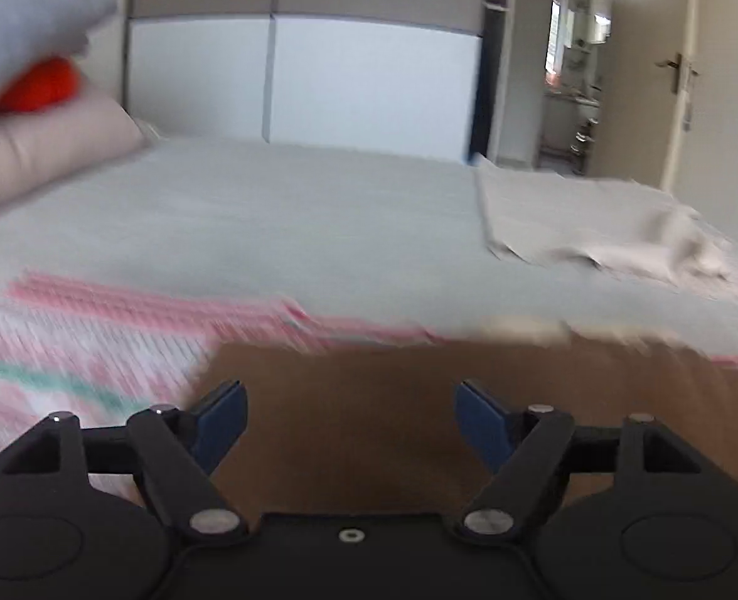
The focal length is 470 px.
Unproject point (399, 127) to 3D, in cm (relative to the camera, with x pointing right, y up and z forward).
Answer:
(12.7, 70.1, 181.8)

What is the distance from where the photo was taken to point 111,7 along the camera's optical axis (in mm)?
712

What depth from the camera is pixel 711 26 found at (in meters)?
1.271

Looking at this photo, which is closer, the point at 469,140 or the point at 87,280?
the point at 87,280

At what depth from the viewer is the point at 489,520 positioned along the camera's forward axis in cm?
6.3

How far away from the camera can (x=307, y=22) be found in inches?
64.36

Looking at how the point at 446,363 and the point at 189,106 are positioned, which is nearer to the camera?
the point at 446,363

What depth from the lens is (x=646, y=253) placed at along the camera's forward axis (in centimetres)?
60.9

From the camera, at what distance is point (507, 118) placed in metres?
3.345

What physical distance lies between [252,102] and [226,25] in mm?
366

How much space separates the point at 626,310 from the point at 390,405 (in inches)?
15.54

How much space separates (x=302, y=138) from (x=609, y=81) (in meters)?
1.733

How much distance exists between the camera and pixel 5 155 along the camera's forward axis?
55.7 cm

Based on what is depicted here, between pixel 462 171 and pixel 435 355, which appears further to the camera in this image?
pixel 462 171

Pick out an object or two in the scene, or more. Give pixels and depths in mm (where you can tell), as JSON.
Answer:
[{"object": "brown garment", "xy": [391, 437], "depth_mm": 217}, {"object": "open door", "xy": [648, 42], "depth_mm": 1680}, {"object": "grey bedsheet", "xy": [267, 218], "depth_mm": 651}, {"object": "wardrobe", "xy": [310, 42], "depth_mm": 1673}, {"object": "beige cloth", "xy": [599, 223]}, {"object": "pink-striped blanket", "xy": [47, 355], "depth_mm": 306}]

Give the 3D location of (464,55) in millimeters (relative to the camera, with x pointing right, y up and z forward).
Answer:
(393, 975, 1674)

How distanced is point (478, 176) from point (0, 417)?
100.3cm

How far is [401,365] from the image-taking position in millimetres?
257
